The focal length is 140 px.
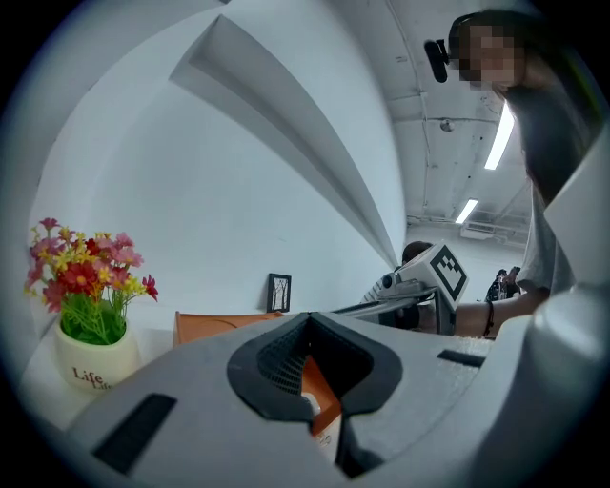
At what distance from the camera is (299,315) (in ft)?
0.32

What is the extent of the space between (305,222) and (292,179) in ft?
0.66

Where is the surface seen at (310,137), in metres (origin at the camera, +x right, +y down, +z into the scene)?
(0.017, -0.454, 0.541)

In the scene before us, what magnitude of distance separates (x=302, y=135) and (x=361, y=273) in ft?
4.27

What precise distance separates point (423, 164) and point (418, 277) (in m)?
3.13

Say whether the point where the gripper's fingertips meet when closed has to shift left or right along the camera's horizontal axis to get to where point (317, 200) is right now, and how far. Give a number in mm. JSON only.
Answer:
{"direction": "right", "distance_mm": 51}

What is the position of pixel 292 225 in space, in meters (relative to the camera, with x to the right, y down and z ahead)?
(-0.059, -0.073, 0.599)

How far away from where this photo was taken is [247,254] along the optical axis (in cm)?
46.1

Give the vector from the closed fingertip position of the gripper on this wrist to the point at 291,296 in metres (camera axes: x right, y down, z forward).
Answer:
(-0.078, 0.201, 0.537)

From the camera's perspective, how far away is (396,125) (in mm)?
1568

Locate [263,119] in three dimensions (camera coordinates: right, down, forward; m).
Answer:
(-0.153, -0.441, 0.411)

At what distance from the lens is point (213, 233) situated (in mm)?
367

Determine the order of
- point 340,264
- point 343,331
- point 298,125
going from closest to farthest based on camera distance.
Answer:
1. point 343,331
2. point 298,125
3. point 340,264

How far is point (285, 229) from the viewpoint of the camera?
57.4cm

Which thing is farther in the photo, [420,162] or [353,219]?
[420,162]

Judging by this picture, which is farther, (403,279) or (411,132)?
(411,132)

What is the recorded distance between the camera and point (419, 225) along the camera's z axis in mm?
3875

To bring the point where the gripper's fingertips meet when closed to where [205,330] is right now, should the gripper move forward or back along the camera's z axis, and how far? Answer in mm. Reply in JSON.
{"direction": "forward", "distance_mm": 81}

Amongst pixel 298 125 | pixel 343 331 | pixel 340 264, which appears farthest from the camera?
pixel 340 264

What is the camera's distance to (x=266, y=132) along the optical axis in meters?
0.43

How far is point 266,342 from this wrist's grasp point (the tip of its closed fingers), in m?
0.05

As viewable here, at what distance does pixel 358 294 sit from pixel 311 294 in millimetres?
902

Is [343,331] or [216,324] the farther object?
[216,324]

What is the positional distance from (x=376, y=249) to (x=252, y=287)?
5.664 feet

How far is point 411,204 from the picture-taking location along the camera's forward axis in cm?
324.6

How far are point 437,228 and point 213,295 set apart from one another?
5.41 metres

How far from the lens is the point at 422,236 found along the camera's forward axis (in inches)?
147.55
